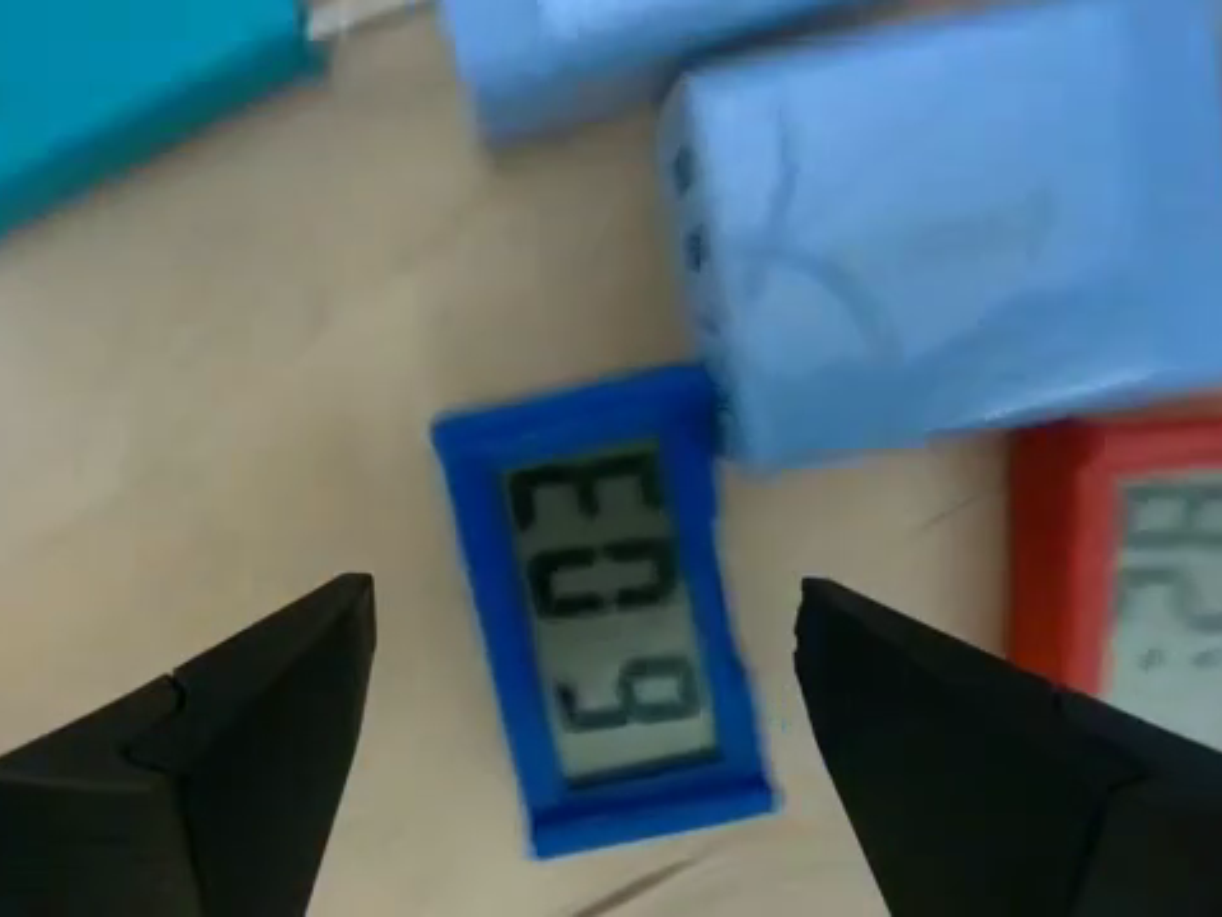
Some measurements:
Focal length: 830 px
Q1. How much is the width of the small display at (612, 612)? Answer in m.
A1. My estimate is 0.032 m.

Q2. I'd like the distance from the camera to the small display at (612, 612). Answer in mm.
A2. Depth: 109 mm.

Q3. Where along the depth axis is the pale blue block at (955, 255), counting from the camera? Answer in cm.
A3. The pale blue block at (955, 255) sits about 8.9 cm away.

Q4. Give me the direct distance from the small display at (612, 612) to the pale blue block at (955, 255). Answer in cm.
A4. It comes to 5.8 cm.

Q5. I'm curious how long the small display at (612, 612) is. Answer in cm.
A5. 6.3 cm end to end.

